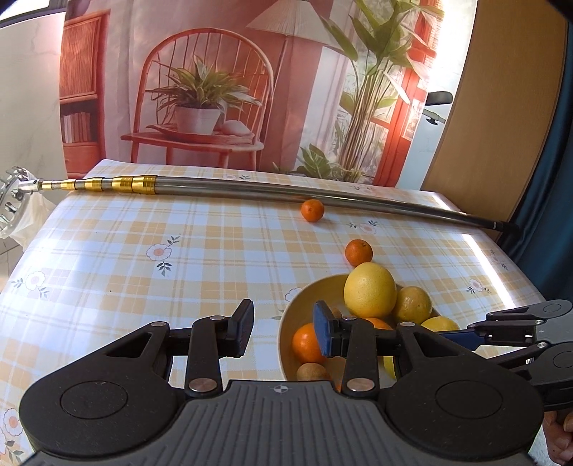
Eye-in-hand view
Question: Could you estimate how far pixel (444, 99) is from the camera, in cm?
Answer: That's 79.9 centimetres.

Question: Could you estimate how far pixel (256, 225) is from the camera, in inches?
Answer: 14.9 inches, roughly.

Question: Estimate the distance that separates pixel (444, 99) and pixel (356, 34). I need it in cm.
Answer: Close to 47.0 centimetres.

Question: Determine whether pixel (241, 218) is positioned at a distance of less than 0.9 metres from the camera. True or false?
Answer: True.

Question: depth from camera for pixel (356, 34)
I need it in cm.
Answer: Pixel (356, 34) sits about 58.9 centimetres away.

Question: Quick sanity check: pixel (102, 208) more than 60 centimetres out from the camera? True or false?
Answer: False.

